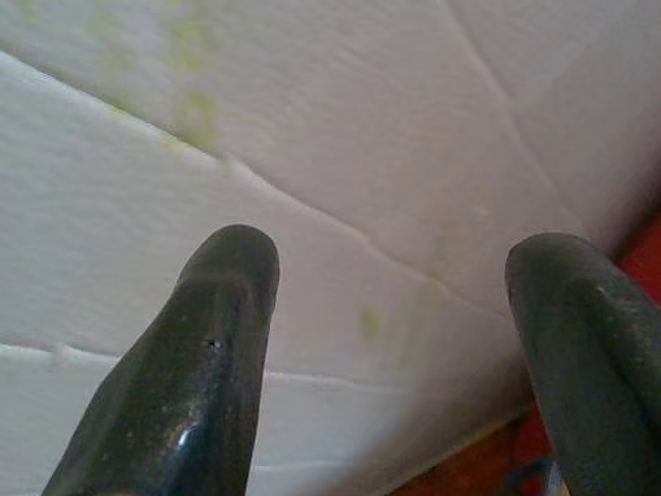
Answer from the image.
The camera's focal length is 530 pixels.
Out of the surface at <604, 9> and the surface at <125, 62>, which is closer in? surface at <125, 62>
Say the depth of the surface at <591, 149>. Measure in centimeters. 33
How far back from the lens is the surface at <208, 203>? Measure in centimeters. 21
Does the gap between the lens and the surface at <295, 81> exceed 39 centimeters? no
